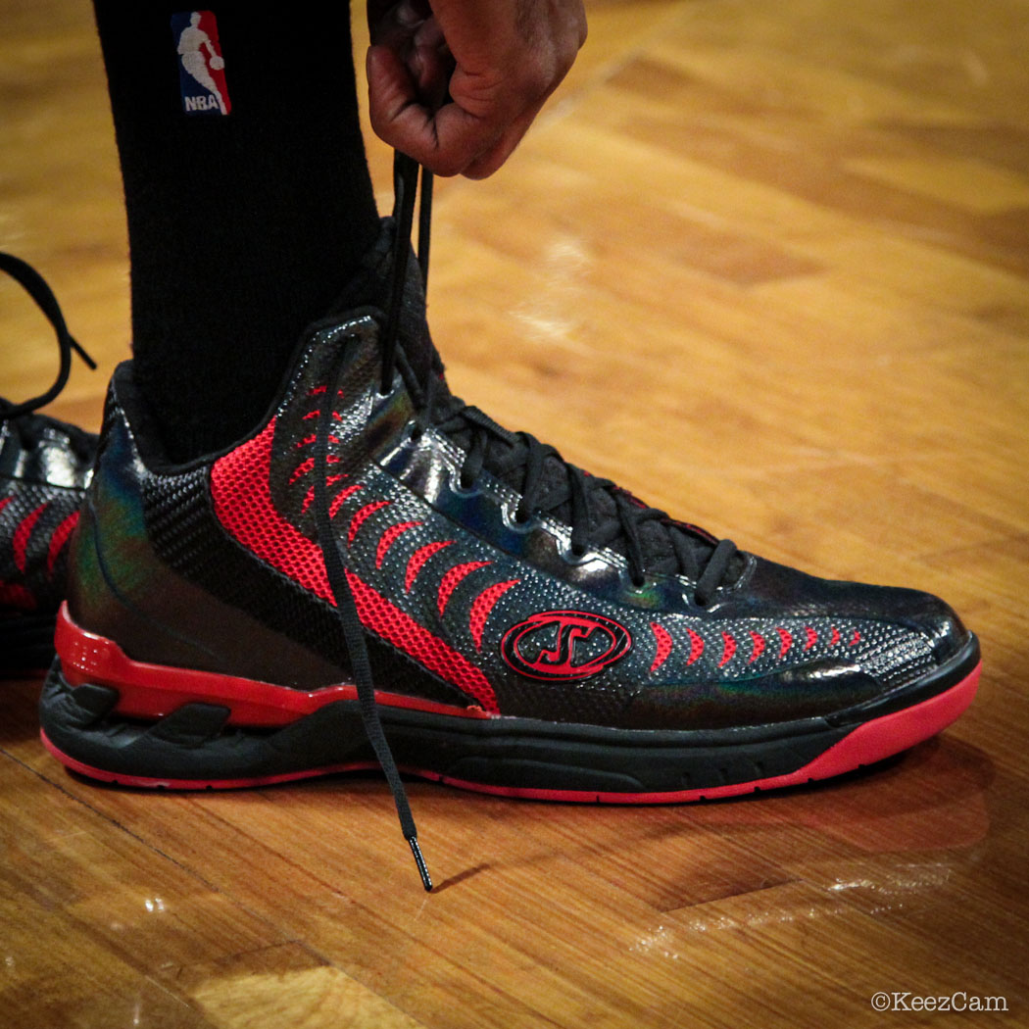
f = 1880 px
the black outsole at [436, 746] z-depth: 67 cm
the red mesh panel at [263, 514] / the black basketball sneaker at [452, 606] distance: 7 cm
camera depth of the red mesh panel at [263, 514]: 65 cm
